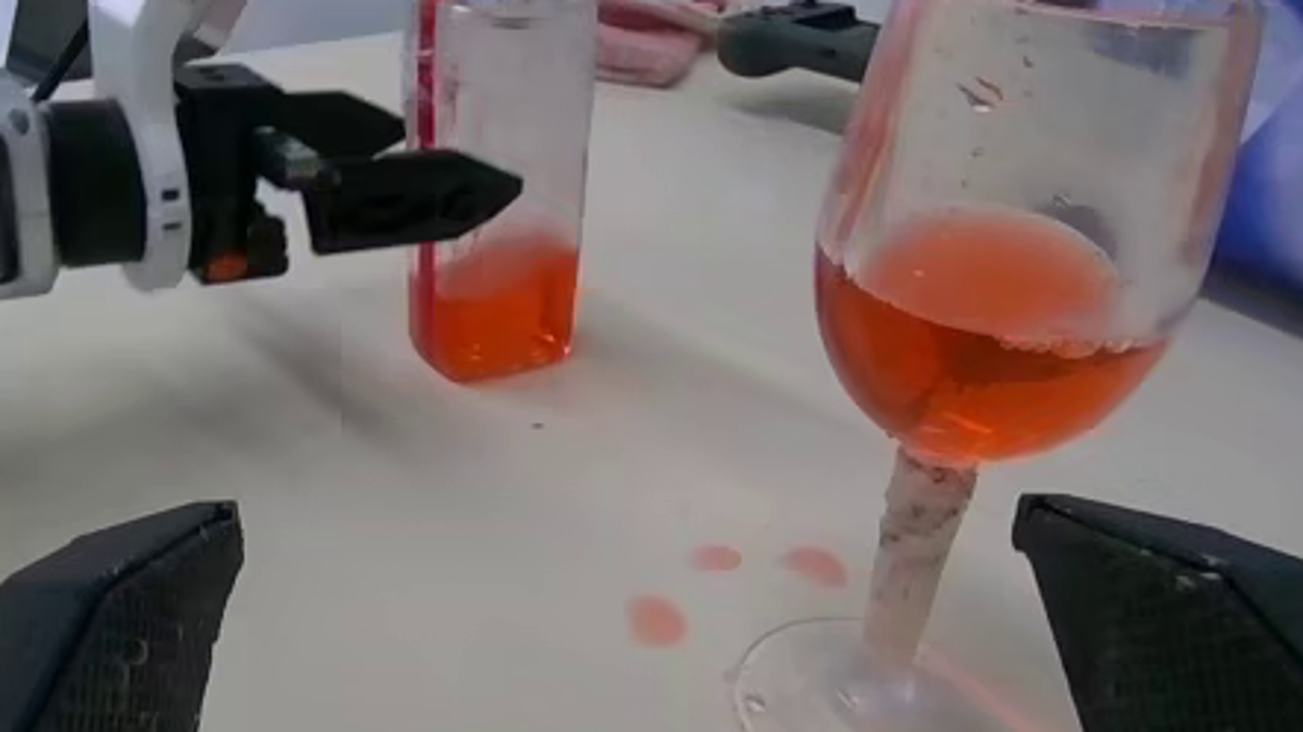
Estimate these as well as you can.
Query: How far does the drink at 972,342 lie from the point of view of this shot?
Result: Roughly 21.5 centimetres.
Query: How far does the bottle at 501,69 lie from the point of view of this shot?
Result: Roughly 36.2 centimetres.
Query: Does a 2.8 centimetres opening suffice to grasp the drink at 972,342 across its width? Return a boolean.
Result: False
